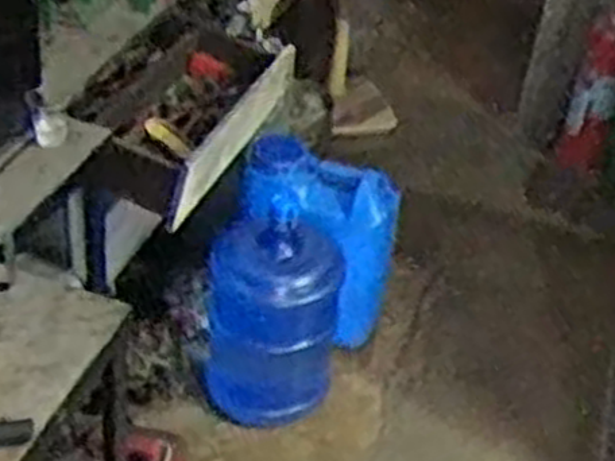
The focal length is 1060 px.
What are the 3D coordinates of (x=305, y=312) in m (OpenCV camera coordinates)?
(-0.004, 0.153, 1.993)

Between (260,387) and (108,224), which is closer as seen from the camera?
(108,224)

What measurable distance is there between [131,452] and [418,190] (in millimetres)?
1378

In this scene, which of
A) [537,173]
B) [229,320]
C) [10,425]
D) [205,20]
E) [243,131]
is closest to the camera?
[10,425]

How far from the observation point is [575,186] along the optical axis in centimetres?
282.2

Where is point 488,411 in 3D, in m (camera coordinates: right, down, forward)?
(0.384, 0.384, 2.239)

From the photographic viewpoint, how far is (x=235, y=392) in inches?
82.48

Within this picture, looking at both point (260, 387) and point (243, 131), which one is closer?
point (243, 131)

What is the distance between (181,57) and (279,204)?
33.8cm

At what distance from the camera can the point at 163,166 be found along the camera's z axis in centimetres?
176.8

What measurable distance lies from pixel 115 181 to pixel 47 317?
0.432m

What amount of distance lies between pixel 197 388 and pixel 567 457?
2.487 ft

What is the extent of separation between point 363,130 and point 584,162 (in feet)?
2.000

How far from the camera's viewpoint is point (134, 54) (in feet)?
6.653

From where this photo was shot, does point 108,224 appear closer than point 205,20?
Yes

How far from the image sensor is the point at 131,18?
6.062 ft

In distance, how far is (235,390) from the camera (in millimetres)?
2092

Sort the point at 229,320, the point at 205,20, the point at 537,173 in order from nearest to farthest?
the point at 229,320
the point at 205,20
the point at 537,173

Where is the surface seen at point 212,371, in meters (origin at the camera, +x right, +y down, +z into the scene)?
(-0.186, 0.275, 2.075)

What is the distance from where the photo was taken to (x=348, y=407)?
2.163m

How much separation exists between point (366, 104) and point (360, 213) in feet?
3.093

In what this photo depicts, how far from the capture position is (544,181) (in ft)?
9.446

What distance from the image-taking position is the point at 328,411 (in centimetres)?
214.2
